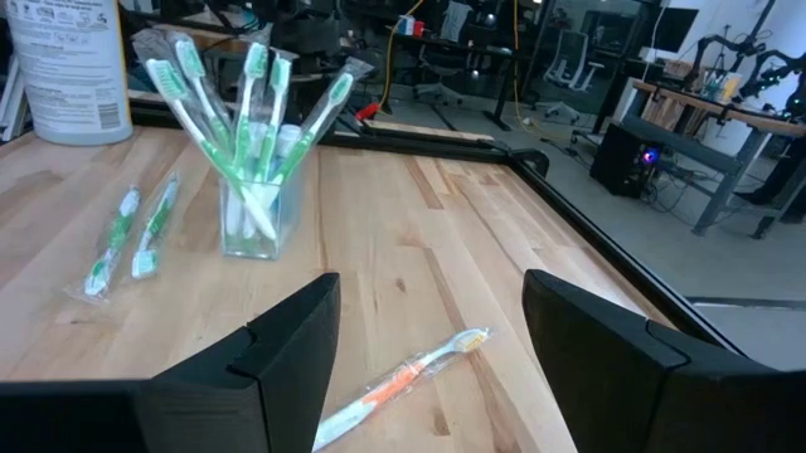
The Euclidean distance from the gripper fingertips to the green toothbrush at 217,125 is 26.1 cm.
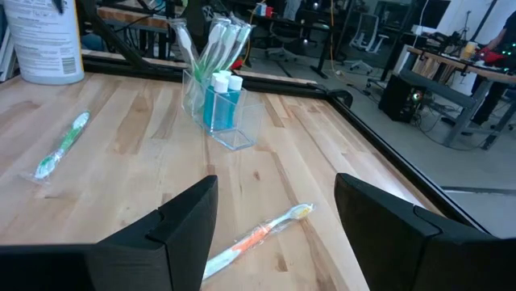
The Euclidean distance from the gripper fingertips to the holder at 226,113 is 36.8 cm.
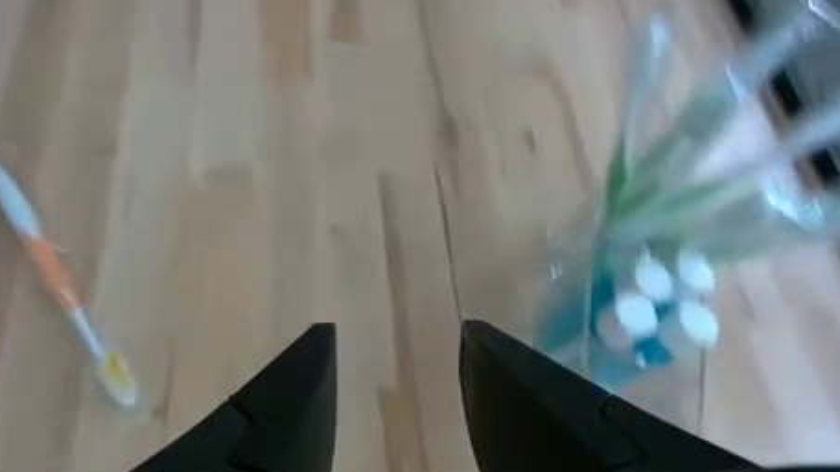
The Euclidean distance from the gripper fingertips to the toothbrush at 111,369 is 26.1 cm.
